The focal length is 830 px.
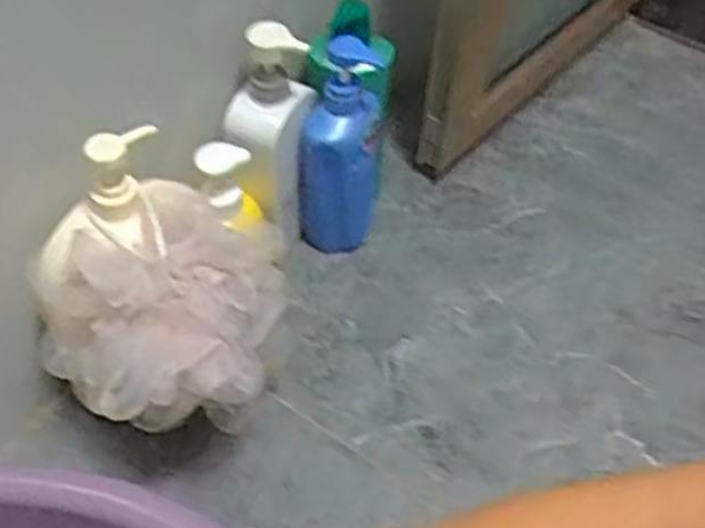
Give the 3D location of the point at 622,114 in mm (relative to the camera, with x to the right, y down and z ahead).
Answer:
(350, -194, 1076)

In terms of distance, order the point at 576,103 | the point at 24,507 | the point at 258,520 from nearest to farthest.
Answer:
the point at 24,507 → the point at 258,520 → the point at 576,103

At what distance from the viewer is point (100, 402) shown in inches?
22.76

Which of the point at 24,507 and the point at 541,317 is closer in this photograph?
the point at 24,507

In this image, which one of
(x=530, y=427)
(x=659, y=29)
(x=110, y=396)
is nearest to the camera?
(x=110, y=396)

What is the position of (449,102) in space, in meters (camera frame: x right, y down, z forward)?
(0.111, -0.185, 0.954)

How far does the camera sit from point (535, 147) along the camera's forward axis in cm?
103.3

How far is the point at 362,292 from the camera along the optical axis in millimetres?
892

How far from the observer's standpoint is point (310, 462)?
2.500 feet

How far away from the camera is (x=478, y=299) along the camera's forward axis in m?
0.893

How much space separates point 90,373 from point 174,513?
0.148 m

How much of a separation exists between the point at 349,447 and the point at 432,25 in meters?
0.452

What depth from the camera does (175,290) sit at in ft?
1.955

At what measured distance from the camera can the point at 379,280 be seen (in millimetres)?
907

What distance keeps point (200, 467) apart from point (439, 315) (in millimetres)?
291

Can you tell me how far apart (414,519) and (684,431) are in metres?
0.286

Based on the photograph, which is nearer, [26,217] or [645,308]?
[26,217]

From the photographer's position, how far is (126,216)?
0.650 m

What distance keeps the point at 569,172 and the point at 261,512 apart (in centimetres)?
55.0

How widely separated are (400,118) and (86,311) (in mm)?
514

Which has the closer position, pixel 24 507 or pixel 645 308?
pixel 24 507

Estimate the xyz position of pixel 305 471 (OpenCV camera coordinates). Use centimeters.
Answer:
(-4.3, 18.8, 75.6)

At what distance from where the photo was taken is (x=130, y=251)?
0.639 meters
